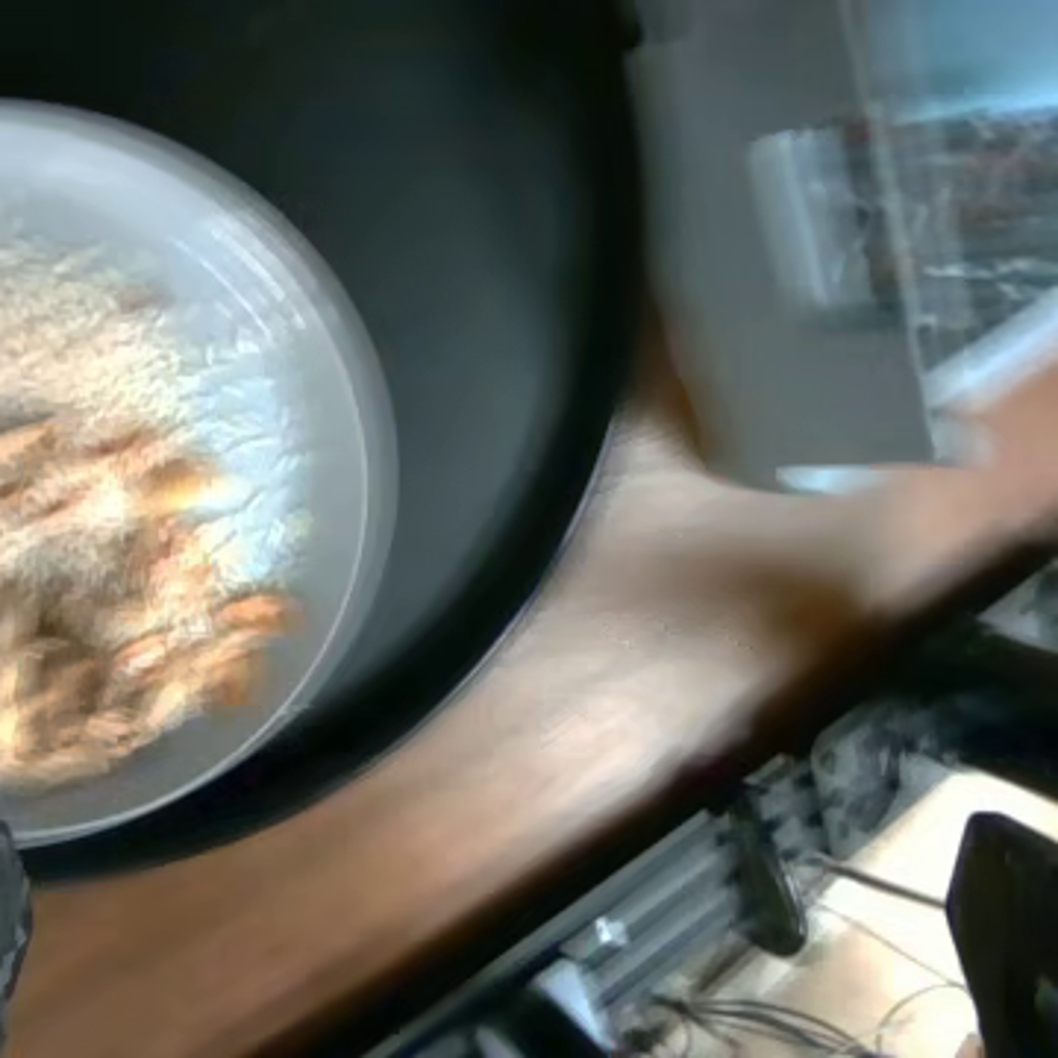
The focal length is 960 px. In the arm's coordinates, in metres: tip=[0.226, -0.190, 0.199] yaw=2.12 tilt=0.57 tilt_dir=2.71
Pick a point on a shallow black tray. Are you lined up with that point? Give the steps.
Shallow black tray: at (418, 119)
Going straight down, the gripper lands at: (156, 552)
Gap right in the picture ≈ 0.083 m
Gap up in the picture ≈ 0.131 m
Picture right, in the arm's axes = (cos(yaw), sin(yaw)) = (cos(2.12), sin(2.12)) = (-0.522, 0.853)
Picture up, in the arm's axes = (-sin(yaw), cos(yaw)) = (-0.853, -0.522)
Move = gap right * picture right + gap up * picture up = 0.083 * (-0.522, 0.853) + 0.131 * (-0.853, -0.522) = (-0.155, 0.002) m
Target = tip + move = (0.226, -0.190) + (-0.155, 0.002) = (0.071, -0.188) m
Length of the move = sqrt((-0.155)^2 + 0.002^2) = 0.155 m
Lined up (within 0.02 m)? 0.155 >= 0.02, so no
